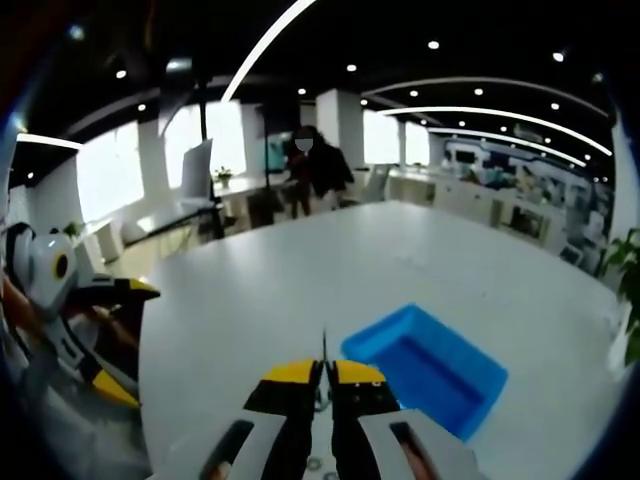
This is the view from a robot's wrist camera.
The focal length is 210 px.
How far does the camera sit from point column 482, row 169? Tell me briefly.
The depth of point column 482, row 169 is 3.487 m.
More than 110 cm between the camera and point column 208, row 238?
Yes.
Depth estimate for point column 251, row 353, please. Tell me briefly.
From the viewpoint of this photo, point column 251, row 353 is 0.260 m away.
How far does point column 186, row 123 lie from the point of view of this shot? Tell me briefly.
Point column 186, row 123 sits 2.960 m from the camera.
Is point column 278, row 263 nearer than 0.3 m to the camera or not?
No.
